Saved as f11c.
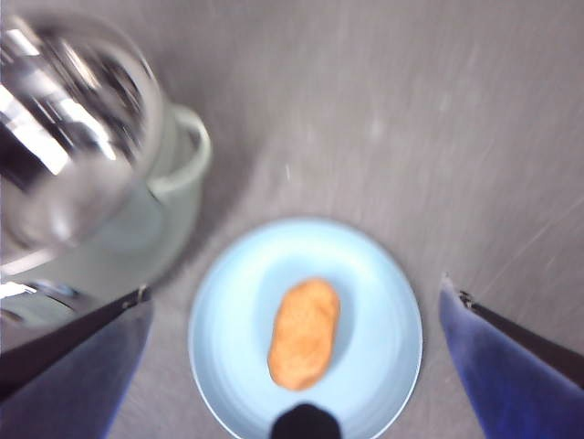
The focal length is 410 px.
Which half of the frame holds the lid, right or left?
left
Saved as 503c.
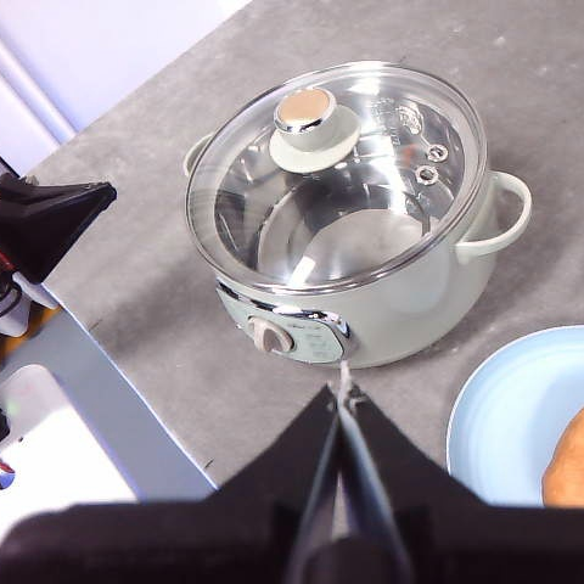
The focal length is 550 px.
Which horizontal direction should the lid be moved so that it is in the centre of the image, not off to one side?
left
